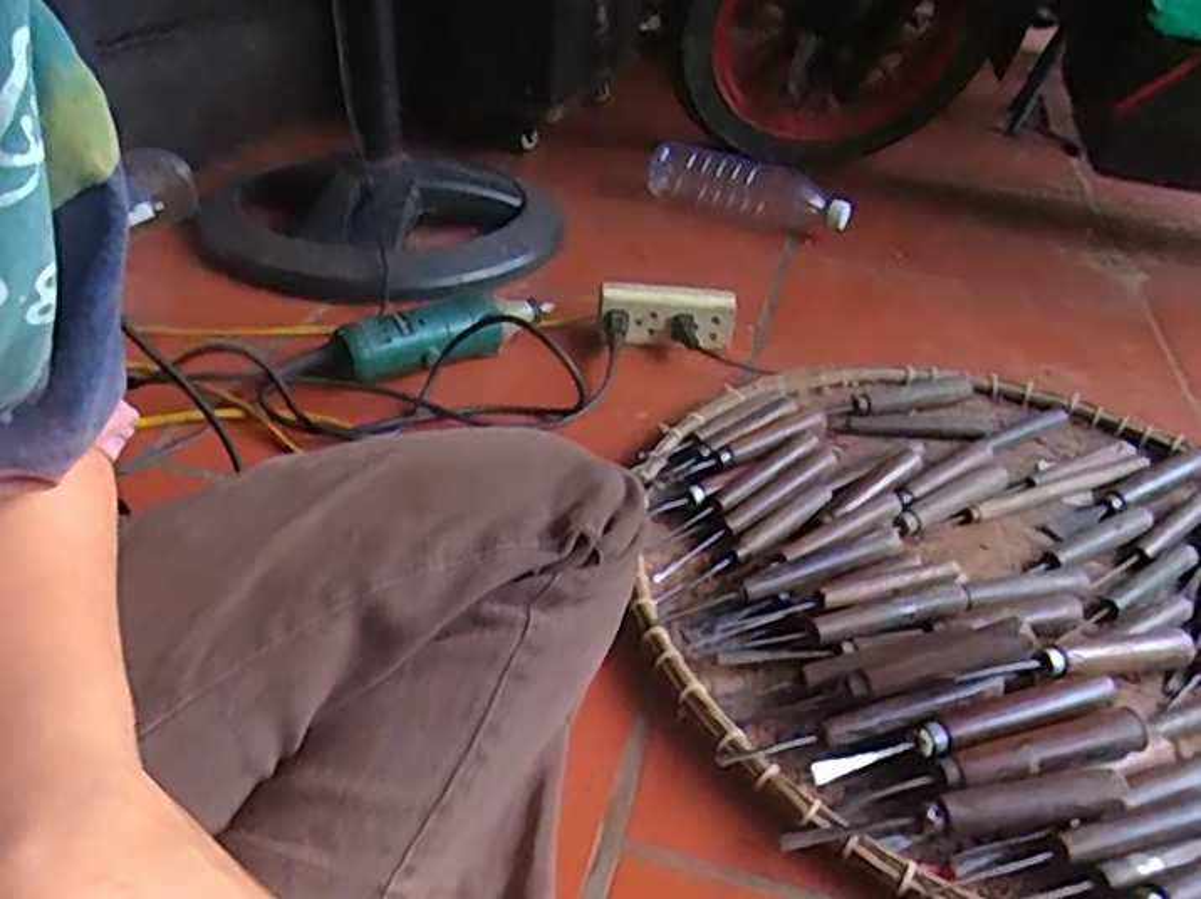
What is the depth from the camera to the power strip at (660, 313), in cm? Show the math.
Opposite edges: (597, 311), (735, 321)
Physical size parallel to the image plane ≈ 13.1 cm
Size in the image = √((735 - 597)² + (321 - 311)²) = 138 px
Focal length ≈ 940 px
Depth = focal length · physical size / size in the image = 940 · 13.1 / 138 = 89.2 cm
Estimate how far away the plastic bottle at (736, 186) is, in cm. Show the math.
Opposite edges: (648, 165), (852, 215)
Physical size parallel to the image plane ≈ 26.7 cm
Size in the image = √((852 - 648)² + (215 - 165)²) = 210 px
Depth = focal length · physical size / size in the image = 940 · 26.7 / 210 = 119.5 cm
